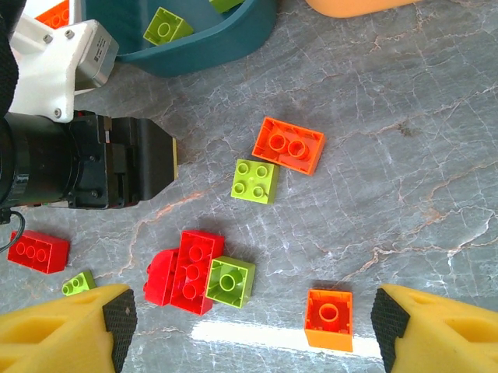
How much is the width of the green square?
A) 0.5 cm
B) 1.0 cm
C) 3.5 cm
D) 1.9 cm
C
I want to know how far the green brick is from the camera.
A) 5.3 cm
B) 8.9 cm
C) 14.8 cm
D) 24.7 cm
D
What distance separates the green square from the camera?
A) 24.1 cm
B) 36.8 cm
A
